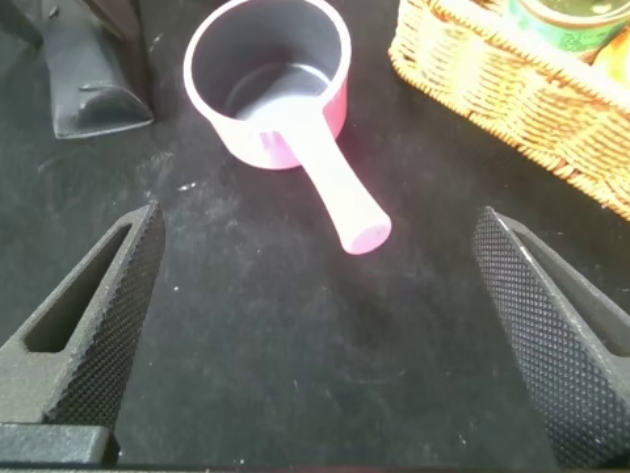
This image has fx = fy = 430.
Q: What depth would a depth sensor at the camera report for the spot at pixel x=68, y=86?
(A) 10.2 centimetres (B) 16.4 centimetres (C) 26.2 centimetres (D) 42.0 centimetres
A: C
Q: Has the spot at pixel x=433, y=298 got more than 50 centimetres of space between it and the camera?
(A) Yes (B) No
A: B
Q: Give me the range from the camera to the spot at pixel x=626, y=132.
(A) 33.1 centimetres (B) 57.8 centimetres (C) 19.0 centimetres (D) 100.7 centimetres
A: C
